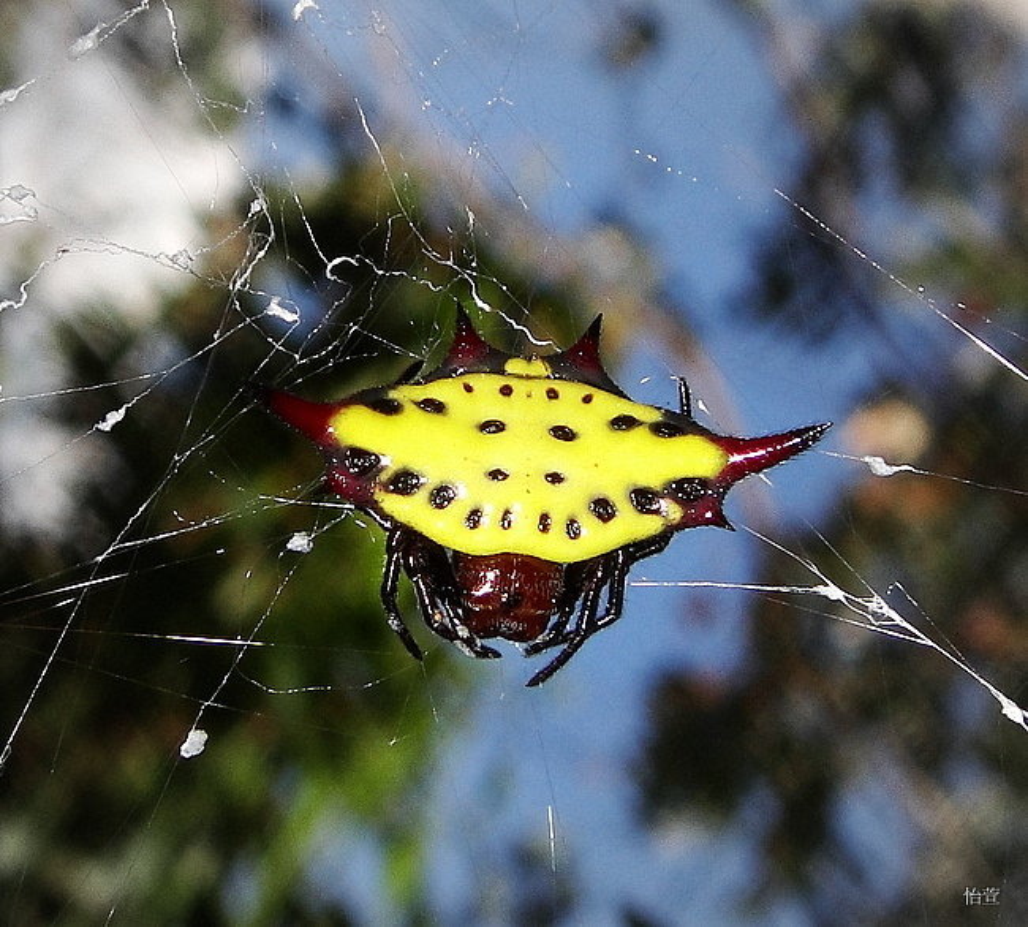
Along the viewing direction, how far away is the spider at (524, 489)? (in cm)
approx. 3.8 centimetres

